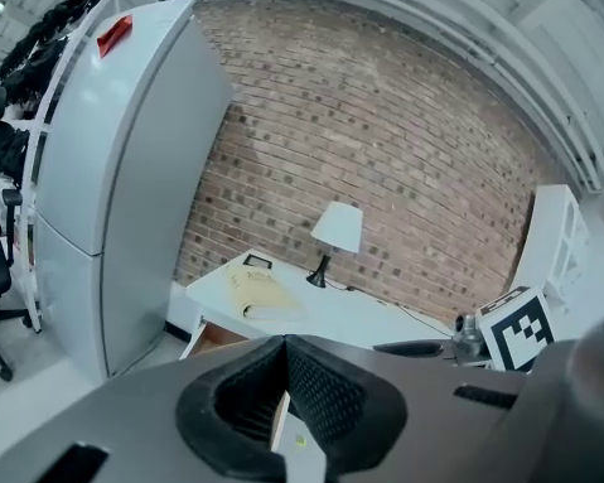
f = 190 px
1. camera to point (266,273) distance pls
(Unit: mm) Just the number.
590
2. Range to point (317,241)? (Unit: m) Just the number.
0.999
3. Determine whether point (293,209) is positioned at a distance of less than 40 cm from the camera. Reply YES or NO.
NO
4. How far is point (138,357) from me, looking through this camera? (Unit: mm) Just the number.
712
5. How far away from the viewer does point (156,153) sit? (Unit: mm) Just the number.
525
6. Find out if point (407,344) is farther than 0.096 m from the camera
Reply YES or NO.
YES
